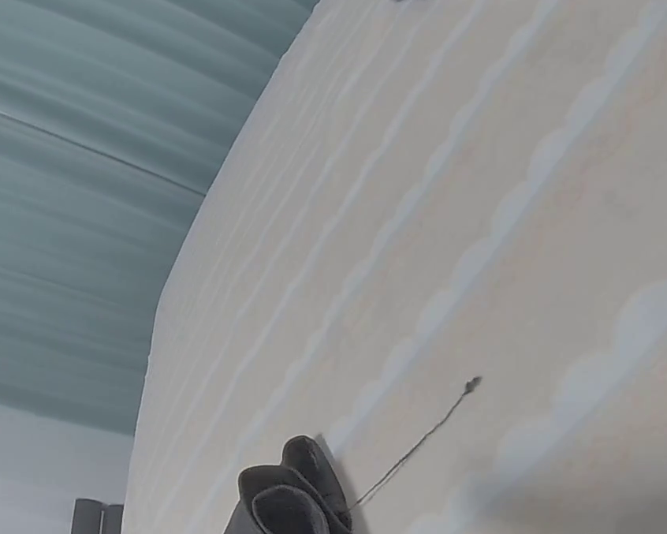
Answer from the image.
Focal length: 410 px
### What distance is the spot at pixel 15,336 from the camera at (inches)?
Approximately 68.7 inches.

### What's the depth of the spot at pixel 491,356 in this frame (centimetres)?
Approximately 14.1 centimetres.

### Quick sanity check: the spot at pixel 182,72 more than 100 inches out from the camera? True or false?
False.

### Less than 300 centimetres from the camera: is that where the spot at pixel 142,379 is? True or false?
True.

